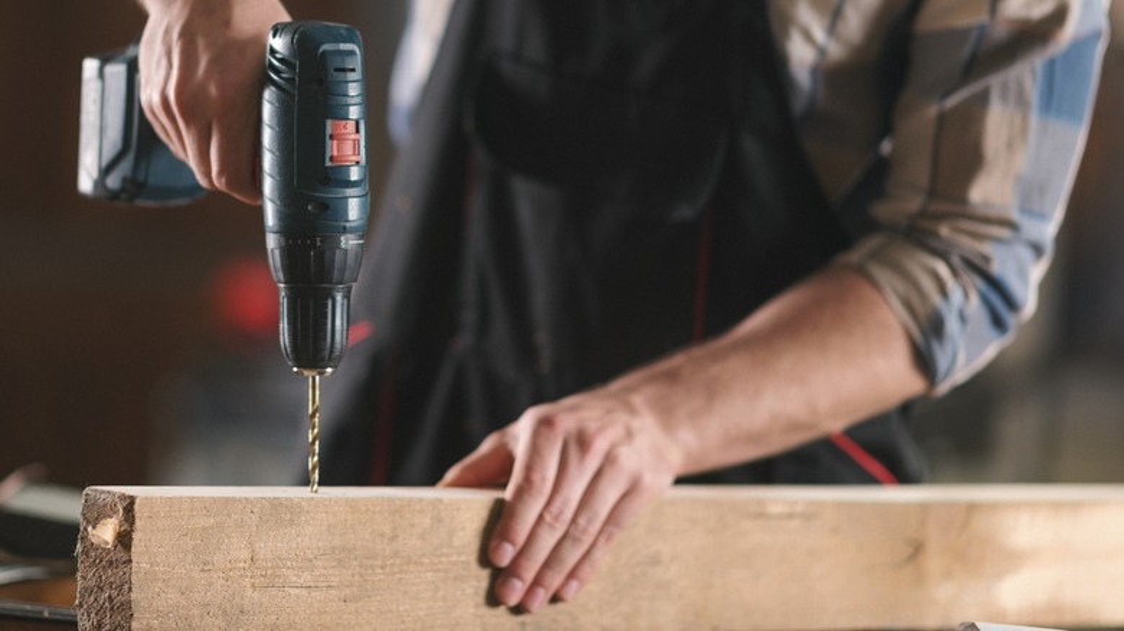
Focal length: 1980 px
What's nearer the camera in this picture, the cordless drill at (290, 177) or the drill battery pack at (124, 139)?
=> The cordless drill.
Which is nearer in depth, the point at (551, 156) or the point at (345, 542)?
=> The point at (345, 542).
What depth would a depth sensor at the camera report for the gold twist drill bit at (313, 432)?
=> 113 cm.
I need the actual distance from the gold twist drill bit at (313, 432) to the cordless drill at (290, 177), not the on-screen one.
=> 16 cm.
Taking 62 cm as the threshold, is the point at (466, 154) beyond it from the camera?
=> Yes.
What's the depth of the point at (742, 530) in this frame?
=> 123 cm.
